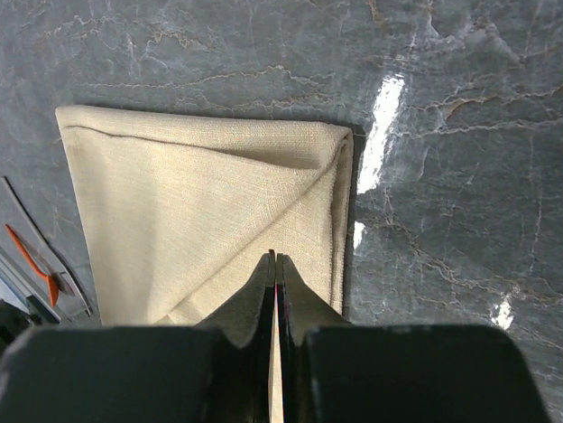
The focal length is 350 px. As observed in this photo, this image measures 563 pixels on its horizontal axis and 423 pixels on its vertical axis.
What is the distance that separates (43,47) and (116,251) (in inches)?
7.08

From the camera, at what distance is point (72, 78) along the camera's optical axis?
27.7 cm

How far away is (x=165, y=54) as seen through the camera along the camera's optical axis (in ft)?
0.677

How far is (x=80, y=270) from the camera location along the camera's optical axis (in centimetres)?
39.8

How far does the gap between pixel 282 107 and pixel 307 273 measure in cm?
8.5

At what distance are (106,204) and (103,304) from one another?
0.106 meters

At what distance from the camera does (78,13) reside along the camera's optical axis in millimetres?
246

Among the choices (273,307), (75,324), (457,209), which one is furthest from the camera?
(75,324)

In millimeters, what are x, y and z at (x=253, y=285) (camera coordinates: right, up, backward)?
(-8, -22, -107)

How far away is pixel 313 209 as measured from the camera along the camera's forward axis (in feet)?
0.550

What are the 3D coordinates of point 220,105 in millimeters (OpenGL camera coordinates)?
(-33, 58, -193)

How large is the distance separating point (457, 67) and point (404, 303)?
4.00 inches

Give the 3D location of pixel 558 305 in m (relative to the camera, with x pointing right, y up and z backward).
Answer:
(0.100, -0.034, -0.126)

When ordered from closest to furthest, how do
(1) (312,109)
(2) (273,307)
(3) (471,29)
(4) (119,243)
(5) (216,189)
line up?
1. (2) (273,307)
2. (3) (471,29)
3. (1) (312,109)
4. (5) (216,189)
5. (4) (119,243)

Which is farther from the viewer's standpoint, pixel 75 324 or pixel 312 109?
pixel 75 324

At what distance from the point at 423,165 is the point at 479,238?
0.115ft

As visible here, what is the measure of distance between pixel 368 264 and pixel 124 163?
0.182 meters

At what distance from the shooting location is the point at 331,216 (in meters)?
0.168

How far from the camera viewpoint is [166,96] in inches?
8.55

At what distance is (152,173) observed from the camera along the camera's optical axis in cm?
23.5

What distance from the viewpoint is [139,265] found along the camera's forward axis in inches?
11.01

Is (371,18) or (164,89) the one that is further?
(164,89)

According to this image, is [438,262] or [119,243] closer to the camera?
[438,262]
